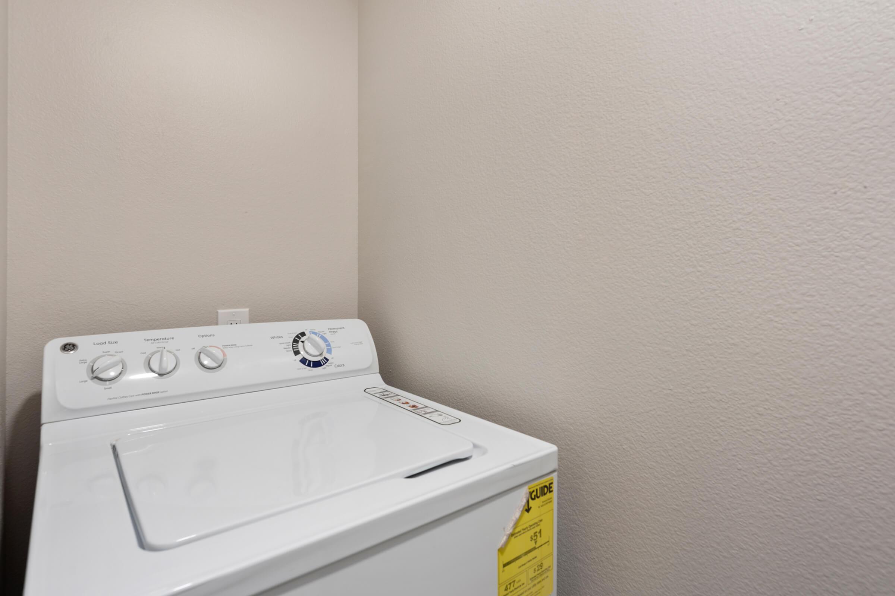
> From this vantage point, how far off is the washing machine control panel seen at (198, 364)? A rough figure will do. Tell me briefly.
It's roughly 0.98 meters from the lens.
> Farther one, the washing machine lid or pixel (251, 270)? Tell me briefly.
Looks like pixel (251, 270).
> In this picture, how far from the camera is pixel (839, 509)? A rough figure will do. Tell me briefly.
0.62 meters, roughly.
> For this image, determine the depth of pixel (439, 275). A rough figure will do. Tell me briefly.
Around 1.13 meters.
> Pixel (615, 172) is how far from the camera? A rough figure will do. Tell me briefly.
About 0.80 meters.
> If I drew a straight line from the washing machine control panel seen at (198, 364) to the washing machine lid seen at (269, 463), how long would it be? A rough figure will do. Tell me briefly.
roughly 0.35 meters
